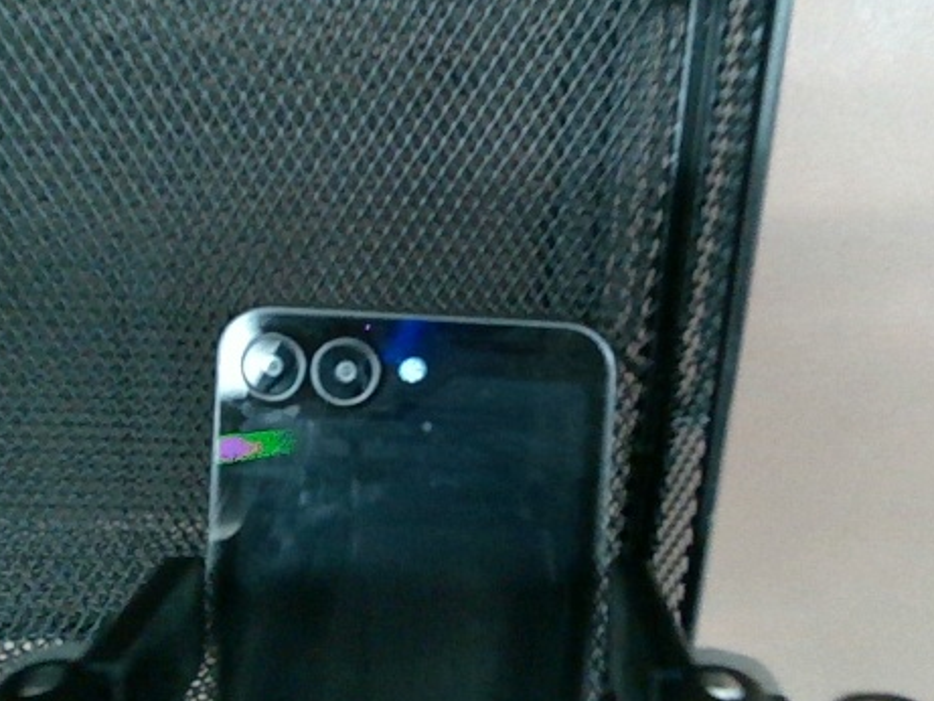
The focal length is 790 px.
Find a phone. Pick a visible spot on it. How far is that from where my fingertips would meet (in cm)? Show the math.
Where the fingertips would meet: at (413, 588), depth ≈ 16.4 cm
Phone: at (408, 466), depth ≈ 14.0 cm
Ahead = object depth - fingertip depth = 14.0 - 16.4 = -2.4 cm
Right of the fingertips ≈ 0.1 cm
Down from the fingertips ≈ -3.0 cm
Total distance = sqrt(ahead^2 + right^2 + down^2) = sqrt((-2.4)^2 + 0.1^2 + (-3.0)^2) = 3.8 cm
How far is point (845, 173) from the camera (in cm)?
28.7
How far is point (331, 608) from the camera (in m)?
0.141
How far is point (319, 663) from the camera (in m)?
0.141
